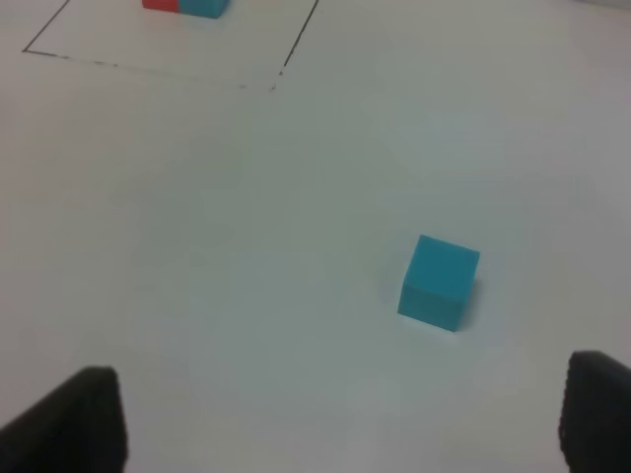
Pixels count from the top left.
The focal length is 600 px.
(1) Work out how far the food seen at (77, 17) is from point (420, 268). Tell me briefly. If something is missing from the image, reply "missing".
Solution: missing
